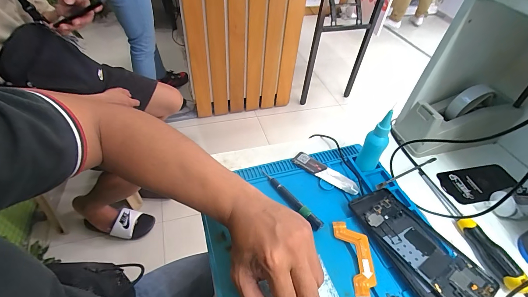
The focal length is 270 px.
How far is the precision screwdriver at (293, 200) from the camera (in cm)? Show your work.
Opposite edges: (261, 170), (320, 228)
Actual size parallel to the image plane ≈ 12.8 cm
Apparent size = √((320 - 261)² + (228 - 170)²) = 83 px
Distance = focal length · actual size / apparent size = 270 · 12.8 / 83 = 41.6 cm
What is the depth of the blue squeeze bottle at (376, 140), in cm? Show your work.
Opposite edges: (393, 110), (361, 170)
Actual size parallel to the image plane ≈ 11.1 cm
Apparent size = √((393 - 361)² + (170 - 110)²) = 68 px
Distance = focal length · actual size / apparent size = 270 · 11.1 / 68 = 44.1 cm
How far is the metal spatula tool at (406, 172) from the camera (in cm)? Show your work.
Opposite edges: (376, 188), (436, 158)
Actual size parallel to the image plane ≈ 11.9 cm
Apparent size = √((436 - 376)² + (188 - 158)²) = 67 px
Distance = focal length · actual size / apparent size = 270 · 11.9 / 67 = 48.0 cm
